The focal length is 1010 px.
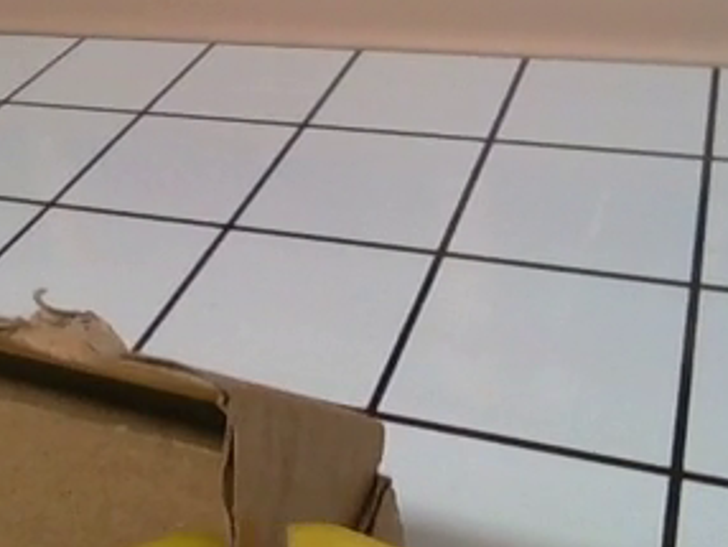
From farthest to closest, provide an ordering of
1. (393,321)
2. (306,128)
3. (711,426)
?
(306,128) > (393,321) > (711,426)

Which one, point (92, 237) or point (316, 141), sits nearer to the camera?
point (92, 237)

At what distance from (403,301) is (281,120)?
17.5 centimetres

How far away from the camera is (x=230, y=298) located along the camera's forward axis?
0.419 meters

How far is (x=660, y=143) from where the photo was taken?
0.497m

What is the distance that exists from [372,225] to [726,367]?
0.159 meters

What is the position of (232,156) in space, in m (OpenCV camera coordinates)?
(-0.068, -0.061, 0.517)

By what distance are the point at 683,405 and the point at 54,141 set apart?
35.8 centimetres

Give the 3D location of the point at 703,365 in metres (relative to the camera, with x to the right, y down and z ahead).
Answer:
(0.117, 0.031, 0.370)

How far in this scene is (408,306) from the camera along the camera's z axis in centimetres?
40.7

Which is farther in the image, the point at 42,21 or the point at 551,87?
the point at 42,21

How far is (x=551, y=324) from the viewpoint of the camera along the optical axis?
39.3 cm

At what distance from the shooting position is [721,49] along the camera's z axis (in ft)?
1.928

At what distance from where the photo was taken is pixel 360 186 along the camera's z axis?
0.484 m

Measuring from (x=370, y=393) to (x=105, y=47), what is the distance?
15.21 inches

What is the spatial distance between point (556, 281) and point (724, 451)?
10.1 centimetres

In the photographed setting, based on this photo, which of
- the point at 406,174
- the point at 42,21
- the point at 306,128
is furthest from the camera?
the point at 42,21

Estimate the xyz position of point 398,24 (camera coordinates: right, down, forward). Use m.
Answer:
(0.021, -0.158, 0.636)

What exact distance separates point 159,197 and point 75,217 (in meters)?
0.042

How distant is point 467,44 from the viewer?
62.7 cm

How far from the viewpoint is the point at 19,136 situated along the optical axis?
1.823ft

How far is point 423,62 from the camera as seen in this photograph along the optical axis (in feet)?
1.939

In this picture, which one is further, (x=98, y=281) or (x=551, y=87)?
(x=551, y=87)
